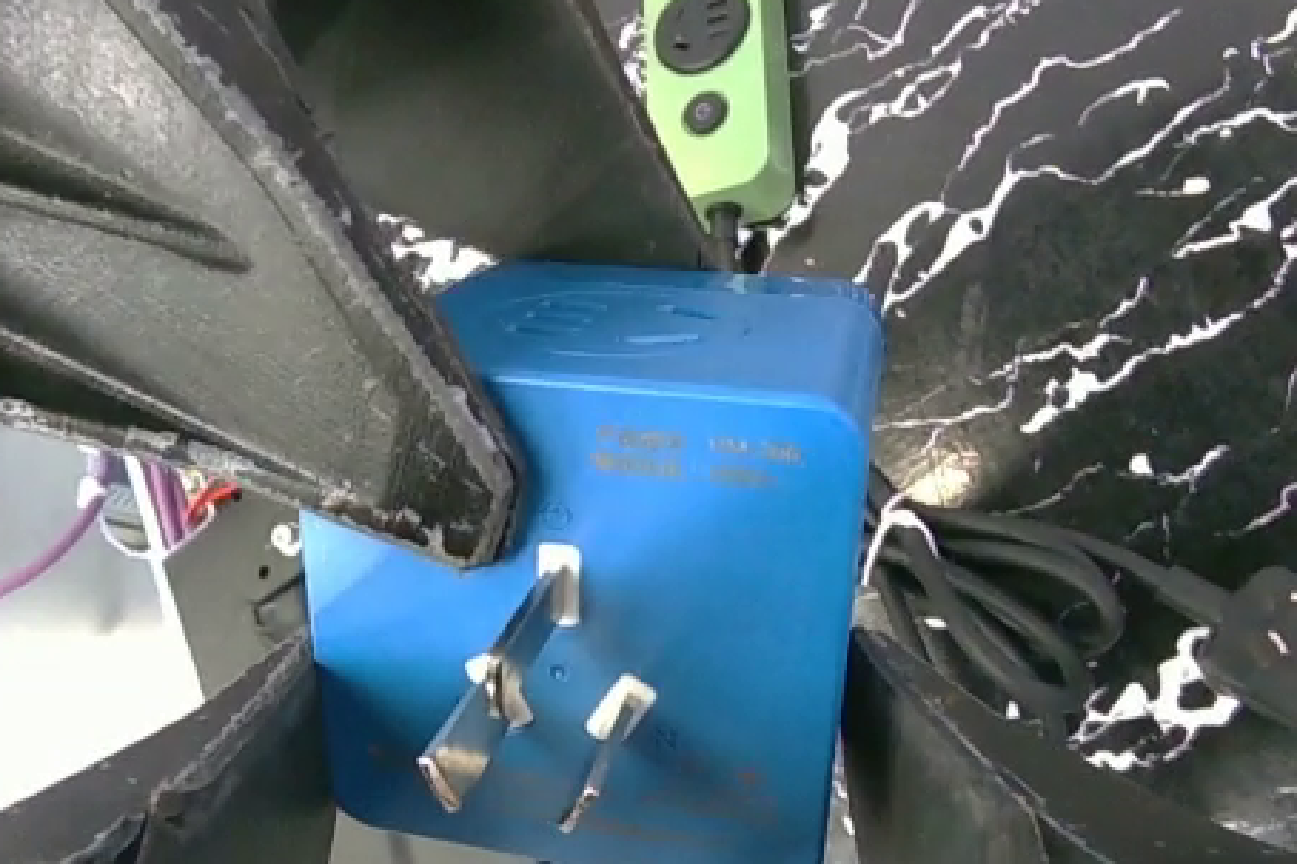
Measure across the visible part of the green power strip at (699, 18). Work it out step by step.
Actual size: about 5.0 cm
Endpoints: (645, 22), (781, 13)
Size in the image = sqrt((781 - 645)^2 + (22 - 13)^2) = 136 px
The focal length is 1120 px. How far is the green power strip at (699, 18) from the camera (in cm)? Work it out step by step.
Depth = focal length * actual size / size in the image = 1120 * 5.0 / 136 = 41.2 cm
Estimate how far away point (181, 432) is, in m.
0.111
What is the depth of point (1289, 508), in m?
0.315
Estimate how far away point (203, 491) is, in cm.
49.7
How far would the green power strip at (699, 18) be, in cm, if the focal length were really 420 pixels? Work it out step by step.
Depth = focal length * actual size / size in the image = 420 * 5.0 / 136 = 15.4 cm
